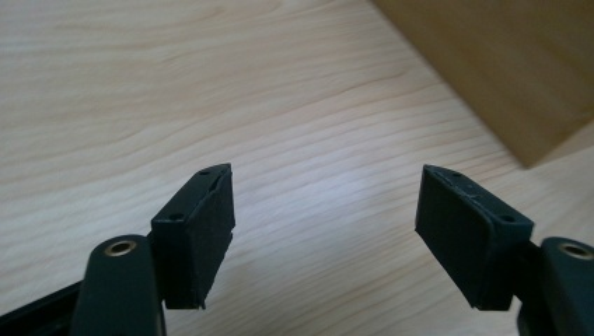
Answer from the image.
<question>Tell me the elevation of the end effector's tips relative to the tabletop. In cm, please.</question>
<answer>I'd estimate 2.4 cm.</answer>
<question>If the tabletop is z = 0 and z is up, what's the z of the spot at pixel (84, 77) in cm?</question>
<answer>It's 0.0 cm up.</answer>
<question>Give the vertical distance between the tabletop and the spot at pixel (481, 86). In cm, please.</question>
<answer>It's 1.6 cm up.</answer>
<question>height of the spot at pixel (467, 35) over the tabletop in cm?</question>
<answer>It's 3.1 cm up.</answer>
